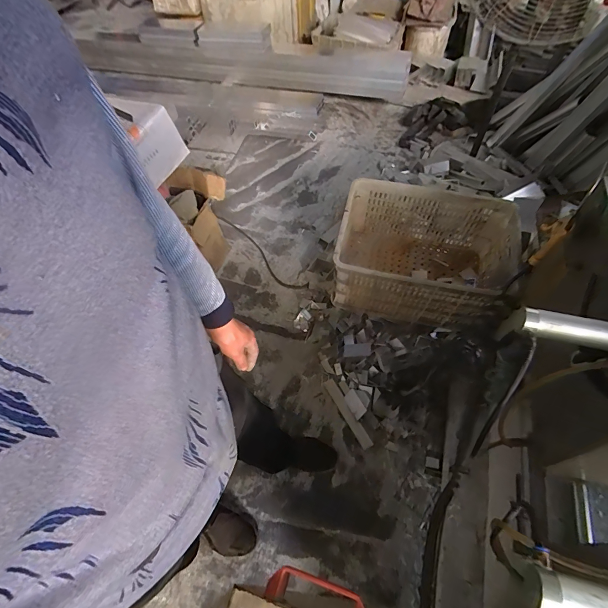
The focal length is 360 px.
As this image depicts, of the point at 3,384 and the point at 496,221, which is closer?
the point at 3,384

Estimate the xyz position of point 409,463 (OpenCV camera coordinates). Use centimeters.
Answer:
(33.6, 50.6, 114.9)

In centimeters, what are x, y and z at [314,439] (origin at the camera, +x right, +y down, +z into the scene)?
(3.6, 45.3, 121.4)

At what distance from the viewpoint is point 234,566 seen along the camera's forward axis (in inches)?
41.23

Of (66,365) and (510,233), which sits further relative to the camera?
(510,233)

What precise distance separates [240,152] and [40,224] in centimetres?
199.2

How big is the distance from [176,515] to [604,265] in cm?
71.7

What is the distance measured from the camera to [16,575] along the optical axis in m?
0.181

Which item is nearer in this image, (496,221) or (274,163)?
(496,221)

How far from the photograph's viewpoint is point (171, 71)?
86.78 inches

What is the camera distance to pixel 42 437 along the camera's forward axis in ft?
0.577

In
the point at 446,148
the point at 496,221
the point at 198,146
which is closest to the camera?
the point at 496,221

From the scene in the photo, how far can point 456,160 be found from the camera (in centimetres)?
169.4

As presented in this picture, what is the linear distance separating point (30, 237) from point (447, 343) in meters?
1.199

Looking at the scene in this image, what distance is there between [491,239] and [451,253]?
0.131m

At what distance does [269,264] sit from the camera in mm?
1614

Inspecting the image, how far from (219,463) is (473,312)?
2.841 ft

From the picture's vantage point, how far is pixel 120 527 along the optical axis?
260 millimetres

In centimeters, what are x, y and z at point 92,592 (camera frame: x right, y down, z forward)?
(-15.0, 20.5, 25.7)

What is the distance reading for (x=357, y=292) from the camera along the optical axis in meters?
1.102

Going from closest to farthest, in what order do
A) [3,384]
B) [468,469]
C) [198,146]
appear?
[3,384]
[468,469]
[198,146]

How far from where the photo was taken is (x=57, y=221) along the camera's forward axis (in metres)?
0.177

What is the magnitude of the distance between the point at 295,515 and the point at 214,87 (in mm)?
2267
